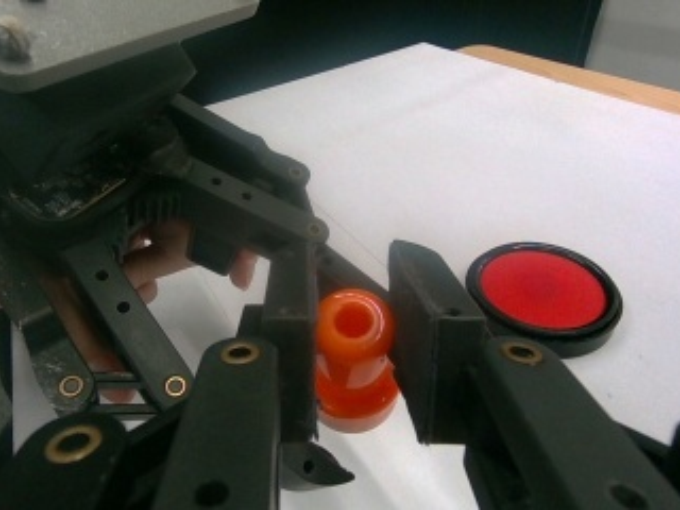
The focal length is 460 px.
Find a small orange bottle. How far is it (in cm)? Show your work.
Position in the image: (358, 389)
Endpoints: (358, 290), (358, 430)
Size in pixels = 430 - 290 = 140 px
Real size: about 3.0 cm
Depth = focal length * real size / size in pixels = 460 * 3.0 / 140 = 9.9 cm
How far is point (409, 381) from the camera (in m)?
0.085
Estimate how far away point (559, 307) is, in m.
0.214
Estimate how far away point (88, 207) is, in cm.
11.7
